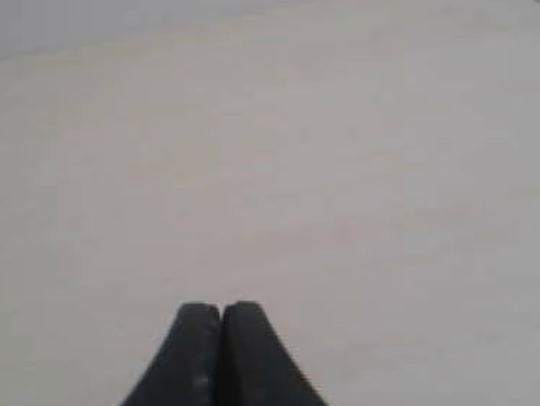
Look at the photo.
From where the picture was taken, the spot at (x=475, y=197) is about 16.7 inches away.
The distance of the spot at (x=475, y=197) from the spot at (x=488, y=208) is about 0.5 inches.
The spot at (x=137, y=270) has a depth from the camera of 15.5 inches.
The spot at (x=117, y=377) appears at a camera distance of 13.2 inches.
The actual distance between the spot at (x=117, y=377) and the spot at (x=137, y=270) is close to 2.8 inches.
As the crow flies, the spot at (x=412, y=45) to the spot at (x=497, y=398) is 13.5 inches.
